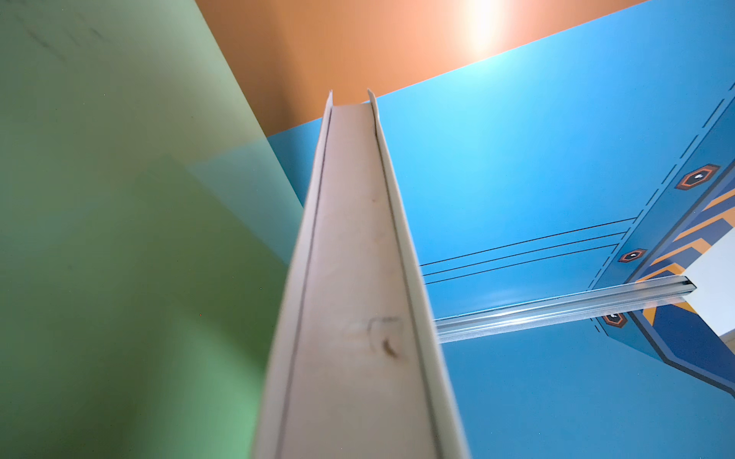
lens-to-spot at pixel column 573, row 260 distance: 20.4 in
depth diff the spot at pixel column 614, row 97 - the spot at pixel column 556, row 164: -2.4 in
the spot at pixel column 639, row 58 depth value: 10.0 in
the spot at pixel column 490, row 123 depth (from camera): 11.6 in
